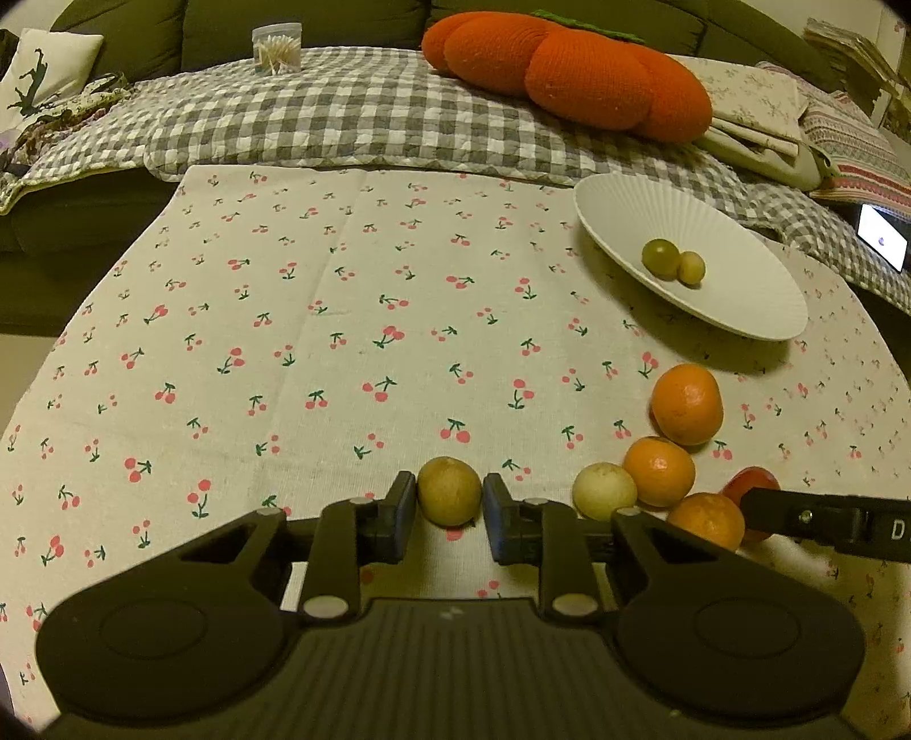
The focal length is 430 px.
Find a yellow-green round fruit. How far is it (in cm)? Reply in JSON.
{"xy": [448, 491], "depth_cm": 15.2}
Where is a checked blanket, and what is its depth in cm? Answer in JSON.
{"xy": [341, 114], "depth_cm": 33.9}
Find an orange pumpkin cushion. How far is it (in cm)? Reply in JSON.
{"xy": [569, 75], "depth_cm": 30.8}
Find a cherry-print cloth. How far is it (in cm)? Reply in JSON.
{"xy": [341, 318], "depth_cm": 23.4}
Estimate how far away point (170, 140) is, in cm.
32.1
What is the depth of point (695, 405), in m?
0.182
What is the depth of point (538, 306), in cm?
25.0
